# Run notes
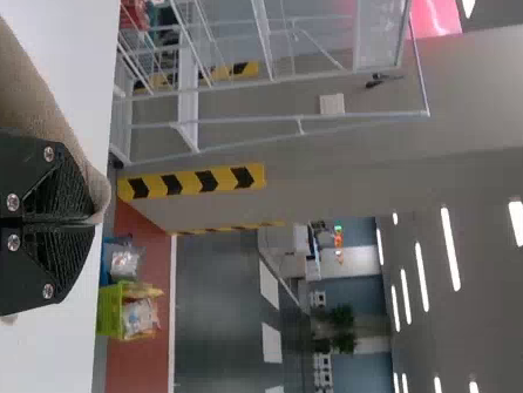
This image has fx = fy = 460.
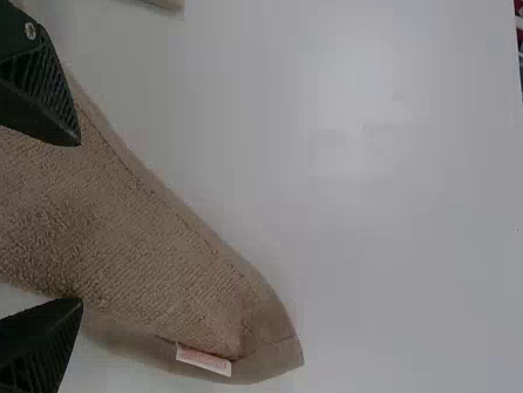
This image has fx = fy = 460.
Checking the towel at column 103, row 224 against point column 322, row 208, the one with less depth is the towel at column 103, row 224.
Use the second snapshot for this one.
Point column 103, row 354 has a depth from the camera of 0.2 metres.
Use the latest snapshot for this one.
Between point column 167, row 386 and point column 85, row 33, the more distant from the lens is point column 85, row 33.
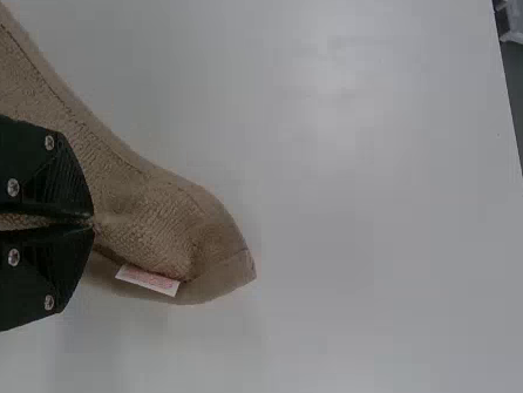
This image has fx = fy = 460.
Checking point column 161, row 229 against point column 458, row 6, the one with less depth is point column 161, row 229.
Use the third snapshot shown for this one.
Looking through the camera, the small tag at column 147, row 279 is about 0.2 metres away.
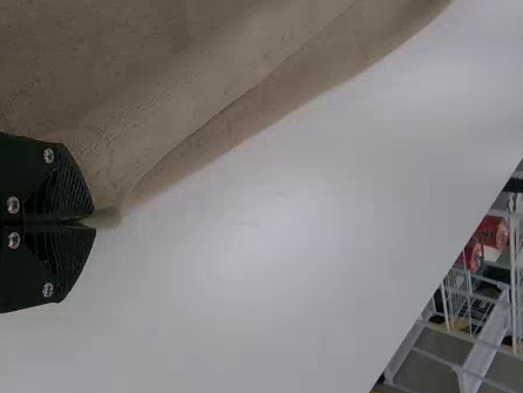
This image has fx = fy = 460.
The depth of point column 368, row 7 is 0.5 metres.
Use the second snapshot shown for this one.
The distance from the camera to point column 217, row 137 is 0.3 metres.
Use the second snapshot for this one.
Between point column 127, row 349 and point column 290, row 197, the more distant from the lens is point column 290, row 197.
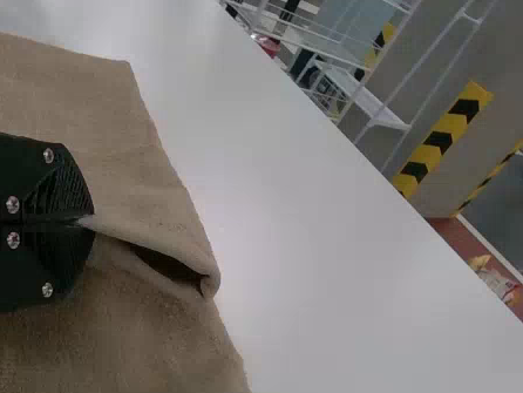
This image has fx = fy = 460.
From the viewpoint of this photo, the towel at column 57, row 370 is 0.2 metres away.
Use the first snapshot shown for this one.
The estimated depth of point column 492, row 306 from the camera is 4.9 metres.
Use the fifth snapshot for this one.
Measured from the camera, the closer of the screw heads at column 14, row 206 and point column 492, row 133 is the screw heads at column 14, row 206.
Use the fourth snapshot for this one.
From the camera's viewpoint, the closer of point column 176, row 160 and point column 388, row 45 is point column 176, row 160.
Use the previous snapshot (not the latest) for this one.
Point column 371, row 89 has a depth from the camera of 0.5 metres.
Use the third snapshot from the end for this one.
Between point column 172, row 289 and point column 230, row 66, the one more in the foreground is point column 172, row 289.
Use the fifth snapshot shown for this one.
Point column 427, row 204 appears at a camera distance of 2.7 metres.
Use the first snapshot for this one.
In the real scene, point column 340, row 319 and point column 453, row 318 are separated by 6.5 metres, point to point.
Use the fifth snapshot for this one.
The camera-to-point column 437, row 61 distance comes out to 2.3 metres.
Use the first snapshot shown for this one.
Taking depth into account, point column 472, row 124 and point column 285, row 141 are 0.9 metres apart.
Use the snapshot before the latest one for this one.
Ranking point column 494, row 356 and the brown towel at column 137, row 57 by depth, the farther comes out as point column 494, row 356.
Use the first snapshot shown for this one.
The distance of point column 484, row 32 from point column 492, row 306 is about 3.5 metres.
